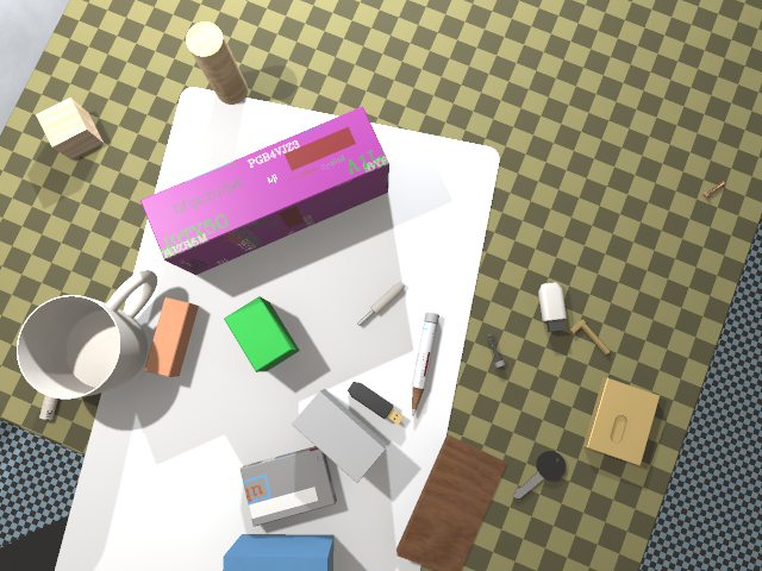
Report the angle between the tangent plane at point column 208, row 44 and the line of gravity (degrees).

90 degrees

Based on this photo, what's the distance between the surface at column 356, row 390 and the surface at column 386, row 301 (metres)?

0.08 m

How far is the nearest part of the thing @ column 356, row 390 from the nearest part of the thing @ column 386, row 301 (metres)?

0.05 m

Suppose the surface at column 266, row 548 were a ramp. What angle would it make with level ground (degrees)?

90 degrees

